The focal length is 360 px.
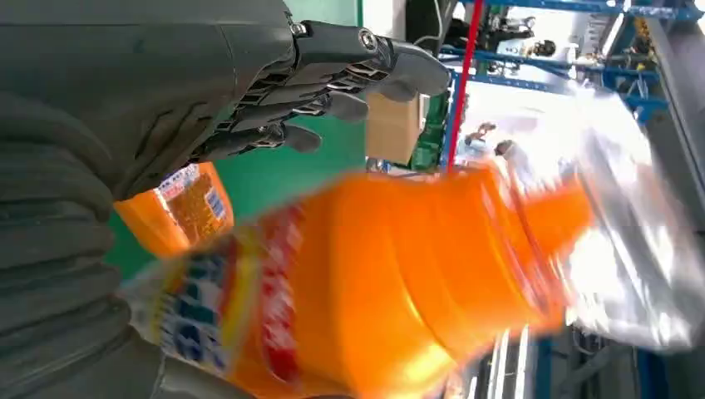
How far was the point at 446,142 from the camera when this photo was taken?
8.943 feet

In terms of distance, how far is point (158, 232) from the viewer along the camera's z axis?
0.29 meters

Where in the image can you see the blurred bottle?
[400, 275]

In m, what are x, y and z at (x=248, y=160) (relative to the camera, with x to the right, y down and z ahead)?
(-0.143, -0.054, 0.465)

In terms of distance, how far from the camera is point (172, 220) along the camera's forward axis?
294 mm

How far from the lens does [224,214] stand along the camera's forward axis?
1.162 ft

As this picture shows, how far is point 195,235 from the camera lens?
0.32 metres

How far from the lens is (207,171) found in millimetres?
323

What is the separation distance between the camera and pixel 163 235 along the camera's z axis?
294mm

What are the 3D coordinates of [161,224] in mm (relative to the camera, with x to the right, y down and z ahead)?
(-160, 18, 288)

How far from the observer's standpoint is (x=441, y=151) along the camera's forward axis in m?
2.80
